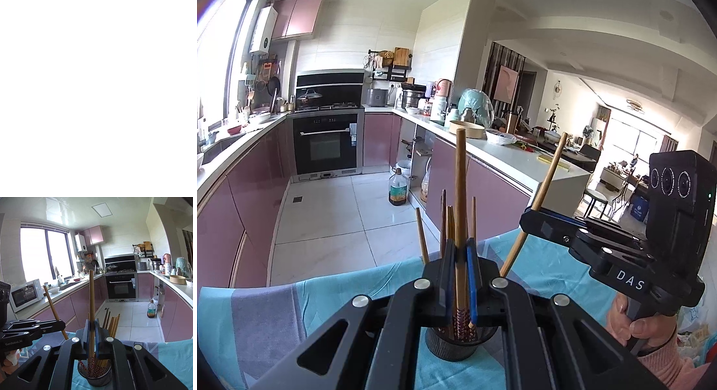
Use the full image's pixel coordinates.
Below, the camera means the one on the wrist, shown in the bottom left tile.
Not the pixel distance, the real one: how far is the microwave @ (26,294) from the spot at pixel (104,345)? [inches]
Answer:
approx 40.0 inches
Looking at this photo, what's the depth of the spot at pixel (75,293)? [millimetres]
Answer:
I'd estimate 1294 millimetres.
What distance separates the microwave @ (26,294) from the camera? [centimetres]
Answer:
Its depth is about 75.9 centimetres.
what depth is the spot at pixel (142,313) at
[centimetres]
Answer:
It's roughly 169.3 centimetres from the lens.
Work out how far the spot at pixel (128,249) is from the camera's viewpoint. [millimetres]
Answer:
It's 2299 millimetres away.
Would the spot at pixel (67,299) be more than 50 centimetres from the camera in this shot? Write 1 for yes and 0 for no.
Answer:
1
